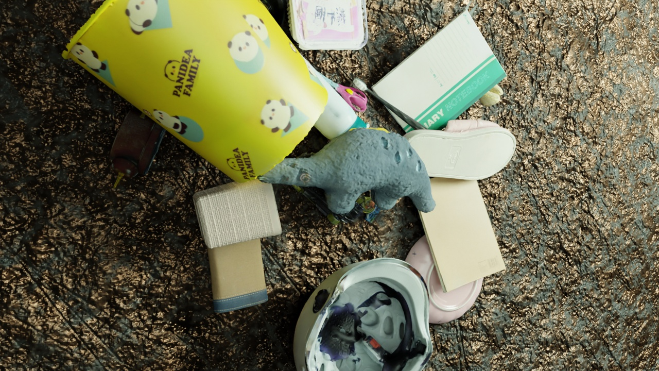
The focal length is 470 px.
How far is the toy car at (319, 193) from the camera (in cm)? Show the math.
Edges: (301, 155), (360, 217)
True size: about 14.4 cm
Apparent size = sqrt((360 - 301)^2 + (217 - 155)^2) = 86 px
Distance = focal length * true size / apparent size = 470 * 14.4 / 86 = 78.7 cm
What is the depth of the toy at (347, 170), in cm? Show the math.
Edges: (258, 178), (429, 176)
True size: about 26.8 cm
Apparent size = sqrt((429 - 258)^2 + (178 - 176)^2) = 171 px
Distance = focal length * true size / apparent size = 470 * 26.8 / 171 = 73.7 cm
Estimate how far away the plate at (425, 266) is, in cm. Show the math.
Edges: (405, 259), (470, 307)
True size: about 15.8 cm
Apparent size = sqrt((470 - 405)^2 + (307 - 259)^2) = 81 px
Distance = focal length * true size / apparent size = 470 * 15.8 / 81 = 91.7 cm
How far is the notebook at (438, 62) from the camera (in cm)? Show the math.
Edges: (379, 95), (473, 18)
True size: about 21.9 cm
Apparent size = sqrt((473 - 379)^2 + (95 - 18)^2) = 122 px
Distance = focal length * true size / apparent size = 470 * 21.9 / 122 = 84.4 cm
